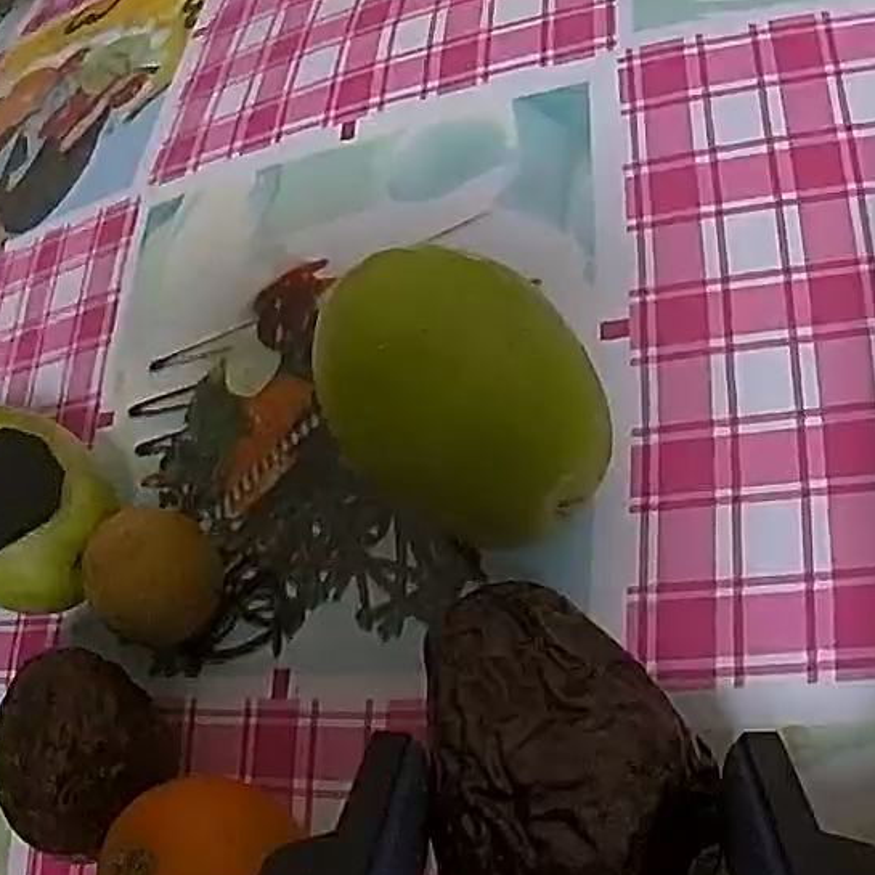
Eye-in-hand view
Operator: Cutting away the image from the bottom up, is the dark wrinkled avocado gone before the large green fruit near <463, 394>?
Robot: yes
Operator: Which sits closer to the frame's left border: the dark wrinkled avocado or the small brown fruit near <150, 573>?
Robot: the small brown fruit
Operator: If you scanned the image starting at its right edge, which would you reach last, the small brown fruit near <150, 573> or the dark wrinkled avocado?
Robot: the small brown fruit
